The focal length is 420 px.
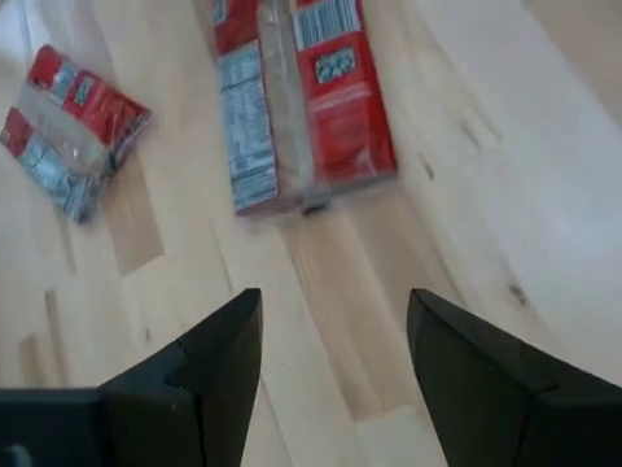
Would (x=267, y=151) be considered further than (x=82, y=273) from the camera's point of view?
No

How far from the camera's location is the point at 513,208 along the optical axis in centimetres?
21.1

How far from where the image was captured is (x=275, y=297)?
25.9 cm

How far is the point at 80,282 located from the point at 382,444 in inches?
10.52

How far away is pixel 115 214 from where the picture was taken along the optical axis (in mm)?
333

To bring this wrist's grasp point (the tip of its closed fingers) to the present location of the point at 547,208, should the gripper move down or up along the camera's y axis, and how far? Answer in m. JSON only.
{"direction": "up", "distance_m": 0.031}

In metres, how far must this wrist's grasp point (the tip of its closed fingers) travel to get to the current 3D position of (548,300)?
0.138

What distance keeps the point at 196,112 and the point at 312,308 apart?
6.91 inches

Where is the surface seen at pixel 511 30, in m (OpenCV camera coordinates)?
(0.106, -0.108, 0.225)

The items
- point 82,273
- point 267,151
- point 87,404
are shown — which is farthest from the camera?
point 82,273

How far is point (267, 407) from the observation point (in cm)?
24.9

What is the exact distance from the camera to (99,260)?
0.333m

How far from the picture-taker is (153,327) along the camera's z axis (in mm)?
297

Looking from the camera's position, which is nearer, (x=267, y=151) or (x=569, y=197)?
(x=569, y=197)

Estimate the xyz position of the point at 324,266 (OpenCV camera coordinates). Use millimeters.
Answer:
(8, 20, 249)

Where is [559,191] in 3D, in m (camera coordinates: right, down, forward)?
(0.118, -0.020, 0.204)

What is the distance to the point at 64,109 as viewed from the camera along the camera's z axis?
1.162 ft

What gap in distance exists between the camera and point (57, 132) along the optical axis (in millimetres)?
355

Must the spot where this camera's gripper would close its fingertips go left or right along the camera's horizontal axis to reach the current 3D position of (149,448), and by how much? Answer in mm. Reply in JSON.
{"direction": "left", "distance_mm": 22}

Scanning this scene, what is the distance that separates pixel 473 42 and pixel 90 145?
29.4 cm

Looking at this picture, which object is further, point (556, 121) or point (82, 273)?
point (82, 273)

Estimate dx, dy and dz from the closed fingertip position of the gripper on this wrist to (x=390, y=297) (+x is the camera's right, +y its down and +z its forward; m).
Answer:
(0.037, 0.016, 0.120)

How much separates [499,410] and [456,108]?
197 mm

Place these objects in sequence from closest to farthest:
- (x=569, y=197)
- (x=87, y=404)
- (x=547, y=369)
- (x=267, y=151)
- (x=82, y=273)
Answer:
(x=87, y=404)
(x=547, y=369)
(x=569, y=197)
(x=267, y=151)
(x=82, y=273)

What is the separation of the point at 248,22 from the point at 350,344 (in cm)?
22.5

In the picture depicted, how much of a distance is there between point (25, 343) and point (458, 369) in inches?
15.87

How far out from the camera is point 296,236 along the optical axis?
260mm
